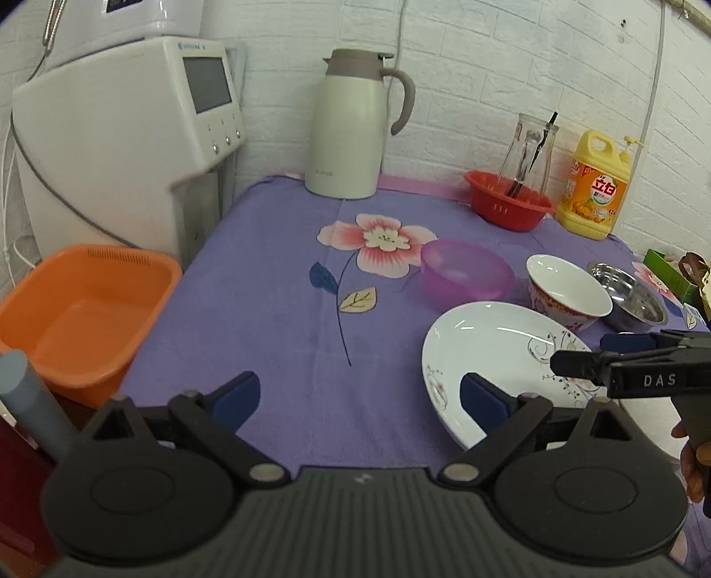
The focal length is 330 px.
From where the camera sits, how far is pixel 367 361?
25.3 cm

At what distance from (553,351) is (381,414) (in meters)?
0.175

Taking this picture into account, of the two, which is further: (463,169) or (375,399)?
(463,169)

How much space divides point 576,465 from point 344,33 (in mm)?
665

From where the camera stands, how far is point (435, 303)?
1.069 ft

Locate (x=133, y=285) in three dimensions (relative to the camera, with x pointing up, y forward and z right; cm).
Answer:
(1.6, 45.8, -39.2)

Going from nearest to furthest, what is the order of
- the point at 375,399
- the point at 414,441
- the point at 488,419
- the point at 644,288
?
the point at 488,419
the point at 414,441
the point at 375,399
the point at 644,288

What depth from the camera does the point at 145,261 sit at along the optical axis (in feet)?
1.438

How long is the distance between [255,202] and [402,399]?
379mm

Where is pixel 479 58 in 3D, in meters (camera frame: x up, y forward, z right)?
(0.459, 0.493, 0.219)

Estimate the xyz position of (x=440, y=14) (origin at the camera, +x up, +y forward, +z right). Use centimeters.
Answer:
(52.3, 44.1, 13.9)

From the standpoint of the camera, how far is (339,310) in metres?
0.296

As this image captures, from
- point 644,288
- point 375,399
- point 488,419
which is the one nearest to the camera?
point 488,419

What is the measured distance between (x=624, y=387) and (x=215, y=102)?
600 mm

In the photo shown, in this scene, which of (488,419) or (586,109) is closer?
(488,419)

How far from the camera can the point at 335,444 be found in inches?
7.56

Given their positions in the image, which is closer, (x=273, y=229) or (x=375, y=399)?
(x=375, y=399)

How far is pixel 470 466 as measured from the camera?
6.1cm

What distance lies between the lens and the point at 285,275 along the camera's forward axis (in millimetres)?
328

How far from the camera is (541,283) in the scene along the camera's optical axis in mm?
344

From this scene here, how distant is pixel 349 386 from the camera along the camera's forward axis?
9.11 inches

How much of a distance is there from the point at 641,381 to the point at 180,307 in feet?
1.163

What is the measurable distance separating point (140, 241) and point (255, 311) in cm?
33.8
